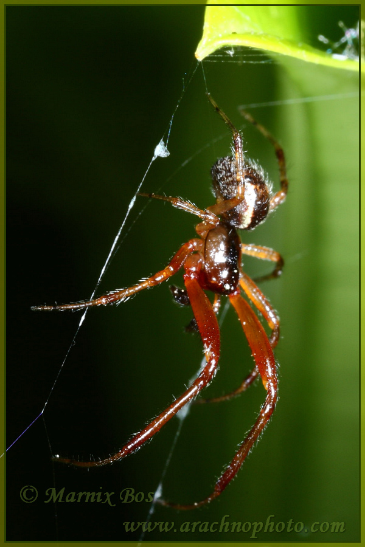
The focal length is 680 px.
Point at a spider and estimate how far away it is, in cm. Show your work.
Position in the image: (218, 279)
Endpoints: (175, 507), (248, 115)
Size in pixels = √((248 − 175)² + (507 − 115)²) = 399 px
Real size ≈ 1.4 cm
Depth = focal length × real size / size in pixels = 680 × 1.4 / 399 = 2.4 cm
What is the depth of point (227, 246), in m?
0.024
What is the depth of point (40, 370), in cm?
2.4
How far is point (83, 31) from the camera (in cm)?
2.5
